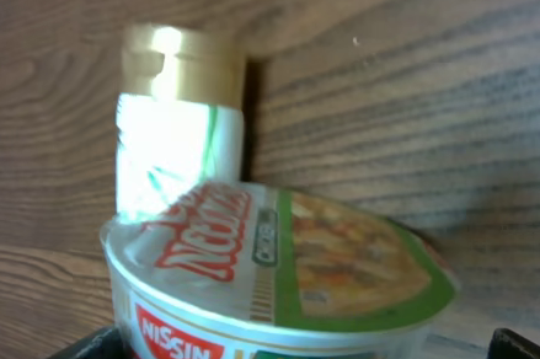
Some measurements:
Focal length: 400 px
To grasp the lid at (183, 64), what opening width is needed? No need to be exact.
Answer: approximately 0.03 metres
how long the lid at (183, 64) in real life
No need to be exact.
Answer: approximately 0.05 metres
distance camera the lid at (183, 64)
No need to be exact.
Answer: approximately 0.15 metres
